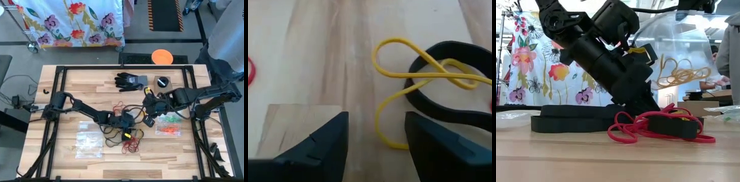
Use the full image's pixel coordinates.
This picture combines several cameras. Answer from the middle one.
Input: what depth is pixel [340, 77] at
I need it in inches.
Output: About 4.9 inches from the camera.
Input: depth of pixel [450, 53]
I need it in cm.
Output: Depth: 12.7 centimeters.
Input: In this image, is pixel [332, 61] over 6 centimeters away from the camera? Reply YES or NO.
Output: YES
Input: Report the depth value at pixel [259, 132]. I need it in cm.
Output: It's about 10.5 centimeters away.
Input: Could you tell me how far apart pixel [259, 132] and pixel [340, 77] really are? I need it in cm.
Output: Roughly 5.5 centimeters in a straight line.
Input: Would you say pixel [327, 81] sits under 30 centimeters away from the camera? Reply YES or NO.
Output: YES
